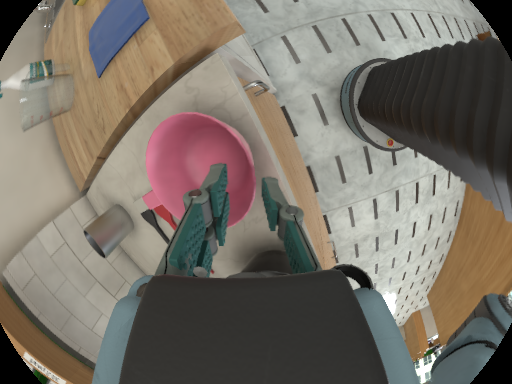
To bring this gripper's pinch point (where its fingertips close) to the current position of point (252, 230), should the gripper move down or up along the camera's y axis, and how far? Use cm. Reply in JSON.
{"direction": "down", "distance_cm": 5.5}

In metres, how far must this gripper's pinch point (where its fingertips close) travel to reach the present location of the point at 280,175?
0.095

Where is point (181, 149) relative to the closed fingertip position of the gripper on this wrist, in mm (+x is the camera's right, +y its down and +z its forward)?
(-90, -60, 76)

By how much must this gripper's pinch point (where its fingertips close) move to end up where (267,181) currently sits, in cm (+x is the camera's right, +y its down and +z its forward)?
(1.7, -1.3, 0.3)

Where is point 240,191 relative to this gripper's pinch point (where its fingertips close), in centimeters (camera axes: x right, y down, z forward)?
(-1.1, -0.5, 8.1)

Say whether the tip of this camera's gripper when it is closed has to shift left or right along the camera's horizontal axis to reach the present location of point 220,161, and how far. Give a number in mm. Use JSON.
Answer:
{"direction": "left", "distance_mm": 37}

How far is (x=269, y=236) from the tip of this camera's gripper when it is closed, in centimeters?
14.8

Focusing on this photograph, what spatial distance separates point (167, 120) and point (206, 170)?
9.6cm

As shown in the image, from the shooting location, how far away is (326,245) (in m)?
0.799

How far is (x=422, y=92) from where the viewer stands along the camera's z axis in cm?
23.0

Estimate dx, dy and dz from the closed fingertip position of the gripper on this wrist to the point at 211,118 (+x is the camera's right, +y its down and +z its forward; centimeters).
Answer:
(-2.9, -6.5, -0.1)

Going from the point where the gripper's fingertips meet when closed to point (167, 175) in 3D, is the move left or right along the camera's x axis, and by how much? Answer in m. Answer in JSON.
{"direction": "left", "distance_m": 0.105}

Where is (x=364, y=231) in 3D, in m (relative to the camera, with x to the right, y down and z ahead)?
(0.920, 0.335, 1.244)

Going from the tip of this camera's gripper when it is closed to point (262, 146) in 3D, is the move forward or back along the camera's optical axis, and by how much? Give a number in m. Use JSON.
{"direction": "forward", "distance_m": 0.066}

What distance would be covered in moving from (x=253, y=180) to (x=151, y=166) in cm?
12.4

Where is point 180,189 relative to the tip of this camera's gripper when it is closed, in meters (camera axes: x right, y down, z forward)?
(-0.092, -0.008, 0.083)

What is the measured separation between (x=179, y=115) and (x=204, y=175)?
0.348ft

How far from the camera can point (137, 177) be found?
267 millimetres

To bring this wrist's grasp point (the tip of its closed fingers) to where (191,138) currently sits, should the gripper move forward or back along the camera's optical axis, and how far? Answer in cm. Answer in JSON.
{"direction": "forward", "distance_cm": 7.2}

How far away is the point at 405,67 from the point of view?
29.3cm
